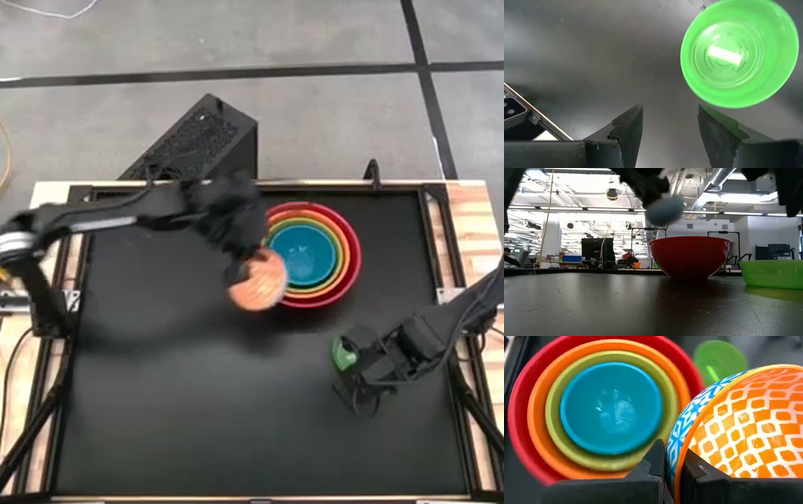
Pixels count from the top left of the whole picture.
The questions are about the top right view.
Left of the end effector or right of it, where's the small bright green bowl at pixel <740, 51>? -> right
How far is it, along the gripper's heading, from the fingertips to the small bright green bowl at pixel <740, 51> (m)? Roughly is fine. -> approx. 0.12m
